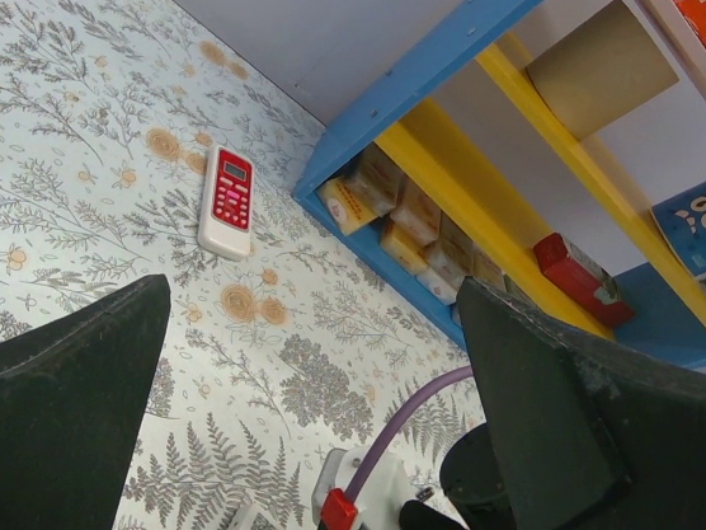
Input: From the wrist camera view, is the white remote control at (225, 217) on the gripper's left side? Yes or no?
Output: Yes.
Input: How far ahead of your fingertips is the white remote control at (225, 217), counting only the way the gripper faces in cm?
Output: 24.4
